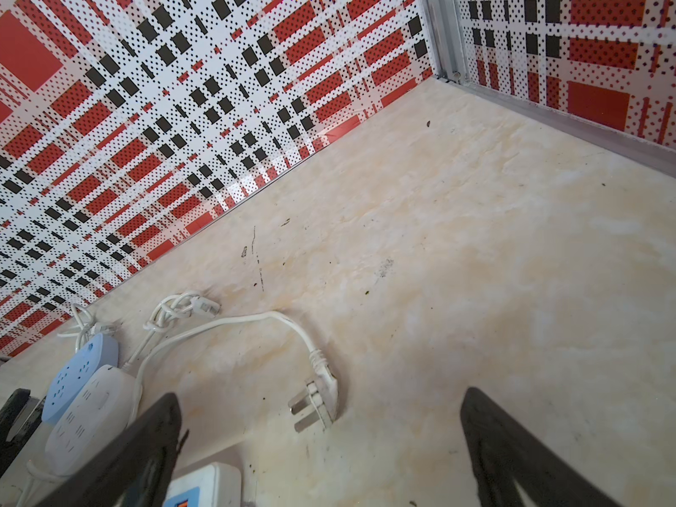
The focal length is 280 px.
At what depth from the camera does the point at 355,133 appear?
483mm

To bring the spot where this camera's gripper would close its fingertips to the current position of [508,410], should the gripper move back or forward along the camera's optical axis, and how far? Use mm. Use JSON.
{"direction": "forward", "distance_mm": 79}

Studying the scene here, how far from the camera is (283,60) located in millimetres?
464

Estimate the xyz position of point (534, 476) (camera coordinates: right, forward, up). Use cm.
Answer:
(4.3, 6.8, -4.7)

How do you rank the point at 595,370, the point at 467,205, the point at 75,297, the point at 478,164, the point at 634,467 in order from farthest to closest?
the point at 75,297 > the point at 478,164 > the point at 467,205 > the point at 595,370 > the point at 634,467

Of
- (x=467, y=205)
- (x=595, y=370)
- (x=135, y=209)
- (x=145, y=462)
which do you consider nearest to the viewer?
(x=145, y=462)

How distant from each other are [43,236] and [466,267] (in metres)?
0.76

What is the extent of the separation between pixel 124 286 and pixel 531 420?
676 mm

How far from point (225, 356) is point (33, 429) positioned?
368mm

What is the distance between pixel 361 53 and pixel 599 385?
0.51 meters

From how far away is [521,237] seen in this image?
0.23 metres

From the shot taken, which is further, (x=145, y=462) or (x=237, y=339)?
(x=237, y=339)

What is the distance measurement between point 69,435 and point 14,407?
18.3 centimetres

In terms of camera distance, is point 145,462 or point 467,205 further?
point 467,205

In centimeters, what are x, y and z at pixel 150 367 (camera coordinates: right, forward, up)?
(-24.5, 35.5, -13.8)

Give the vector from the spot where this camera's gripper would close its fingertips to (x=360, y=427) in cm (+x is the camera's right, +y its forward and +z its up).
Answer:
(2.3, 10.8, -6.5)

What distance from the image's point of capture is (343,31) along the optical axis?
455mm

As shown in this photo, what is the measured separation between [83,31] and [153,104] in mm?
113

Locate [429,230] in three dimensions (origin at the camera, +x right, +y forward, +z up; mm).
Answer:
(87, 281, 21)

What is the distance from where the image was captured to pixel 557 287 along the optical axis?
0.661 ft

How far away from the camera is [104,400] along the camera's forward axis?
30.7 cm

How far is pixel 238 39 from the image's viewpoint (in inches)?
16.97

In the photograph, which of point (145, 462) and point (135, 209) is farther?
point (135, 209)

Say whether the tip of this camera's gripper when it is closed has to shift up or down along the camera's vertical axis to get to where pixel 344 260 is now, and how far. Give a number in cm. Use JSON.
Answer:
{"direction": "up", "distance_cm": 4.1}

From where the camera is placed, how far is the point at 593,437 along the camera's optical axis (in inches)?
6.05

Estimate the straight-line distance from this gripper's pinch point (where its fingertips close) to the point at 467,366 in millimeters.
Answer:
140

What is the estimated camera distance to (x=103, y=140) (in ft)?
1.53
